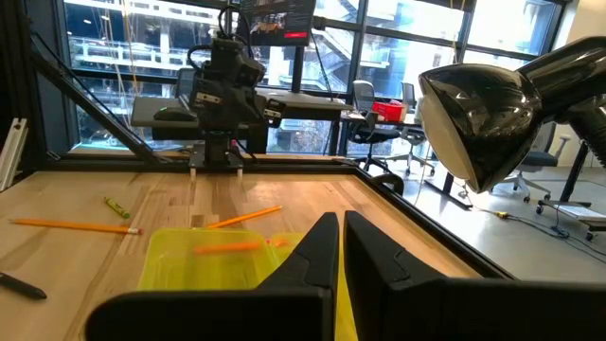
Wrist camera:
In camera coordinates, pixel (252,280) has a depth of 0.38 metres.
The distance from the camera to pixel (298,137) is 3.44 metres.
Going straight from pixel (298,137) to pixel (537,216) covers 2.61 metres.
